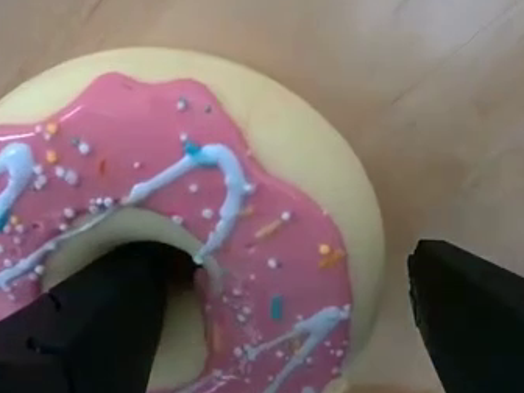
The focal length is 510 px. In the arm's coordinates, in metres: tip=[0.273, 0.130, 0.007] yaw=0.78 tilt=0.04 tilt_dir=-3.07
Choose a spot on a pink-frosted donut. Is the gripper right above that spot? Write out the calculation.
Pink-frosted donut: at (195, 219)
Spot straight below the gripper: (292, 255)
Error right in the image ≈ -0.016 m
Error up in the image ≈ 0.022 m
Image right, in the arm's axes = (cos(yaw), sin(yaw)) = (cos(0.78), sin(0.78)) = (0.711, 0.703)
Image up, in the arm's axes = (-sin(yaw), cos(yaw)) = (-0.703, 0.711)
Move = error right · image right + error up · image up = -0.016 · (0.711, 0.703) + 0.022 · (-0.703, 0.711) = (-0.027, 0.004) m
Target = tip + move = (0.273, 0.130) + (-0.027, 0.004) = (0.246, 0.134) m
Length of the move = √((-0.027)² + 0.004²) = 0.027 m
Lined up (within 0.02 m)? 0.027 ≥ 0.02, so no
